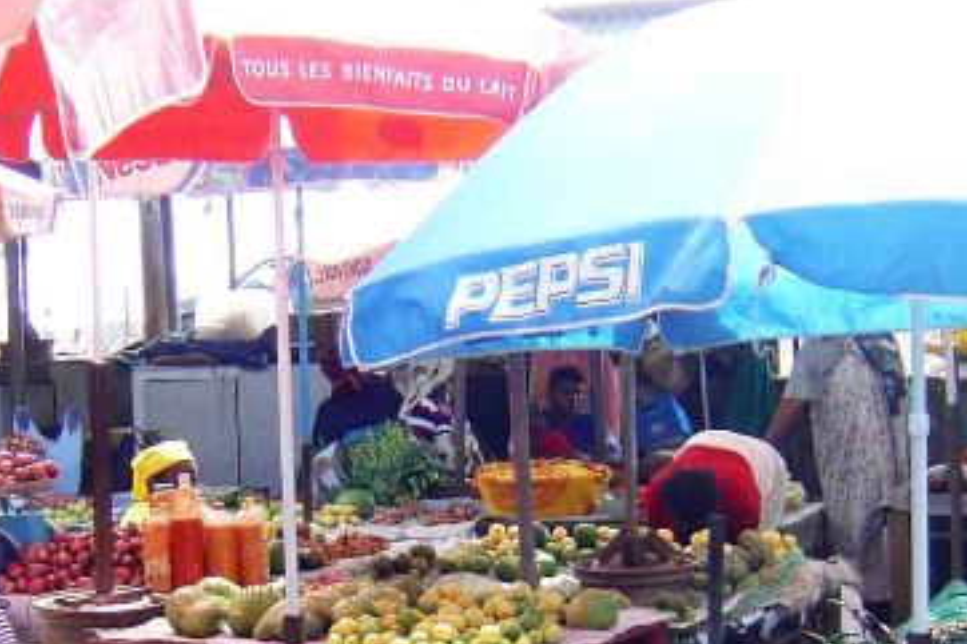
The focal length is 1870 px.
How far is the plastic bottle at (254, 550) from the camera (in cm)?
715.2
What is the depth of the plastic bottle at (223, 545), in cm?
714.8
